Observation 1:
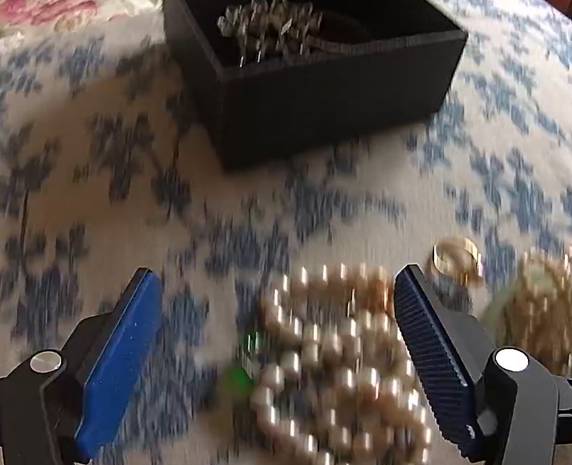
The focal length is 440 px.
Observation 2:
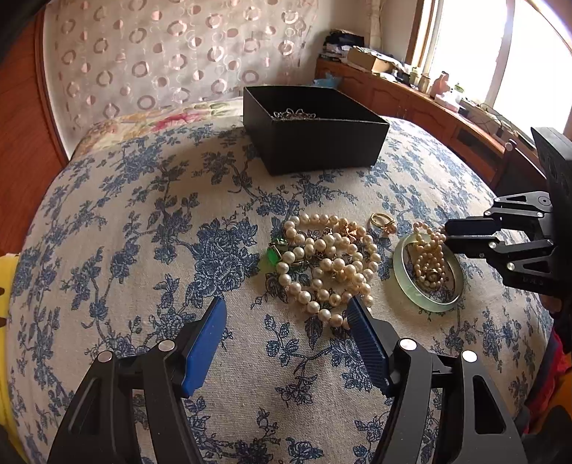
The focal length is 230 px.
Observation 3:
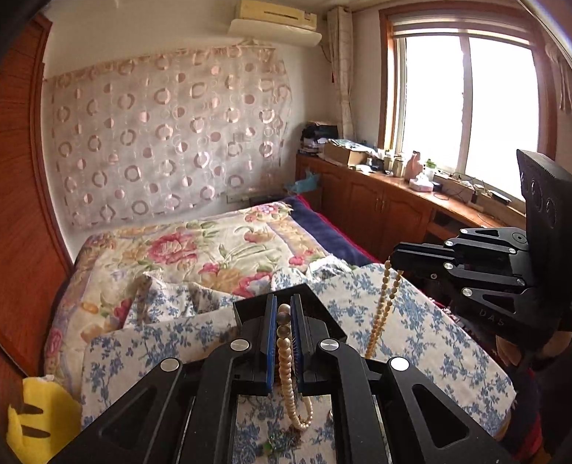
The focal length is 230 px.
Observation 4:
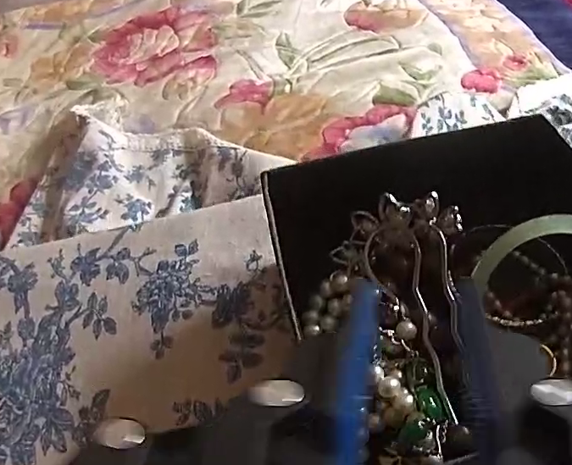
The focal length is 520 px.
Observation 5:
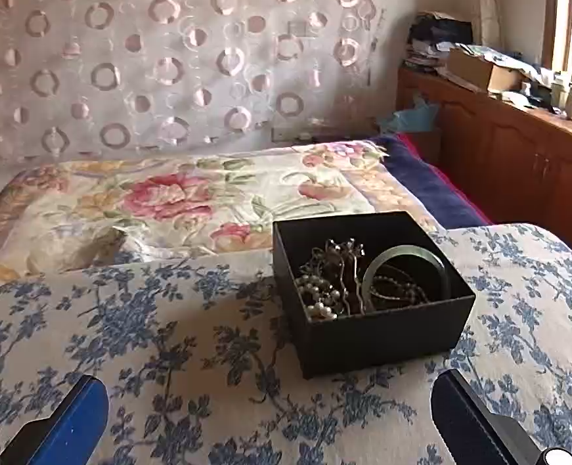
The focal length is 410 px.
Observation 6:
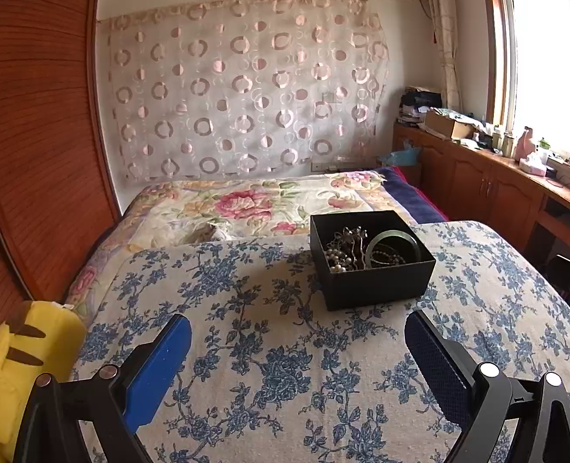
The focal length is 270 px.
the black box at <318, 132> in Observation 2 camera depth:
7.3 inches.
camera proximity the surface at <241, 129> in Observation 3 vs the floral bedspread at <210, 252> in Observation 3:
The floral bedspread at <210, 252> in Observation 3.
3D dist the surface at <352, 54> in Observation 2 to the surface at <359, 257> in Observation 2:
79.5 inches.
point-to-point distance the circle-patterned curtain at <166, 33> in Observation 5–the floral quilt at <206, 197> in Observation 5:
44.9 inches.
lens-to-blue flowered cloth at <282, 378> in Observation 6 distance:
8.7 inches.
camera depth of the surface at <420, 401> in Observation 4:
6.7 inches.
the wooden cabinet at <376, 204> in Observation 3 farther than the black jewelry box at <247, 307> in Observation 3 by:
47.2 inches.
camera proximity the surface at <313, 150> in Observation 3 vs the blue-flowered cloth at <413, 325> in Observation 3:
The blue-flowered cloth at <413, 325> in Observation 3.
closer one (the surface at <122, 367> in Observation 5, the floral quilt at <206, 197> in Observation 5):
The surface at <122, 367> in Observation 5.
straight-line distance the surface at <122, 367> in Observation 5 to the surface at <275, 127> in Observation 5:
79.9 inches.
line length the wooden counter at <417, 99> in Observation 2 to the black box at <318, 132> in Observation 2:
55.7 inches.
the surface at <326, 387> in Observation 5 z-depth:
10.5 inches.
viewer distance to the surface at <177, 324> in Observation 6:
3.9 inches.
